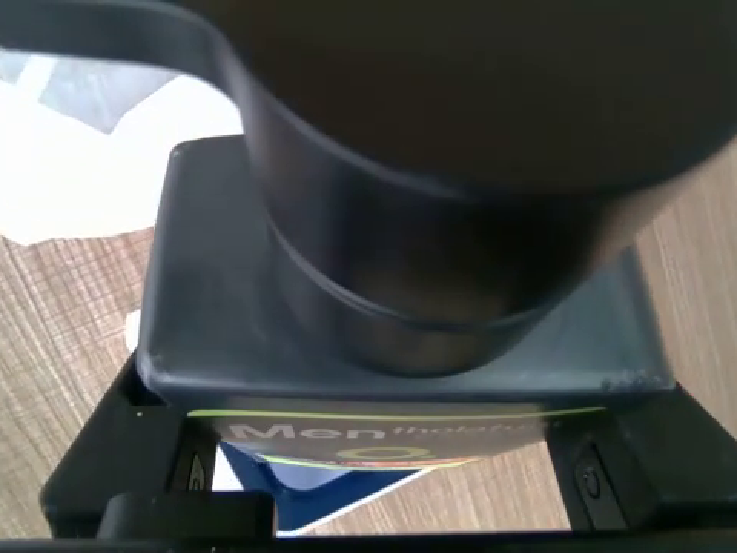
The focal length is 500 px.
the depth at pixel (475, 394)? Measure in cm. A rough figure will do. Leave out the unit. 7
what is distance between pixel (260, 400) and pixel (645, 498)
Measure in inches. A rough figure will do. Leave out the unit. 2
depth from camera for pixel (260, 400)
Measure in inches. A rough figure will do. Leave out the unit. 3
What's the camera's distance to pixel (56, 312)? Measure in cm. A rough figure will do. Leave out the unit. 19
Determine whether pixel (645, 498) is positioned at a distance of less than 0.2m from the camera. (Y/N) Y
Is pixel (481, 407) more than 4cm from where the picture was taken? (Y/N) Y
